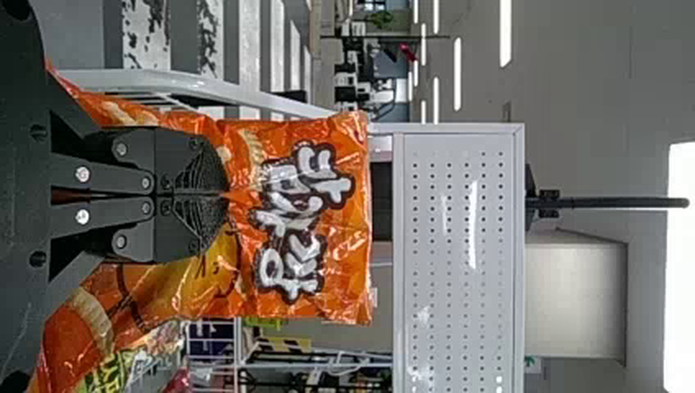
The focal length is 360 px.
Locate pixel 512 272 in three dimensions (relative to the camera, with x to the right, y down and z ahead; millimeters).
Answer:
(243, 115, 522)

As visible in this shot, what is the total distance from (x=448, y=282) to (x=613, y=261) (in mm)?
2149

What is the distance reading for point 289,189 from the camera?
0.233 m

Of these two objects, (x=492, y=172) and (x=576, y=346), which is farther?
(x=576, y=346)

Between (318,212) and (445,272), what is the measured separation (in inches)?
13.66

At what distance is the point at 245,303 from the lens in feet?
0.759

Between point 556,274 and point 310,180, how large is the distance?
233.1cm

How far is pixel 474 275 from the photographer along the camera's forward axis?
1.721 ft

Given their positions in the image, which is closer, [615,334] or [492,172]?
[492,172]

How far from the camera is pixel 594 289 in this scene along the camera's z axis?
210.8 centimetres

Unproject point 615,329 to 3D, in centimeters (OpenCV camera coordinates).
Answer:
(159.5, 80.5, 209.2)

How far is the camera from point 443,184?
523mm

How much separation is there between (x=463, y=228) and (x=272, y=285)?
1.194 ft

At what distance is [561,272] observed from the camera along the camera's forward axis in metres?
2.122

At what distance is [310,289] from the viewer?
239 millimetres

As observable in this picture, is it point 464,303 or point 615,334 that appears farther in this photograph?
point 615,334

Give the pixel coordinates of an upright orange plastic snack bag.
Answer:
(345,246)

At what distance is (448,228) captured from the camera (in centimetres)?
52.5
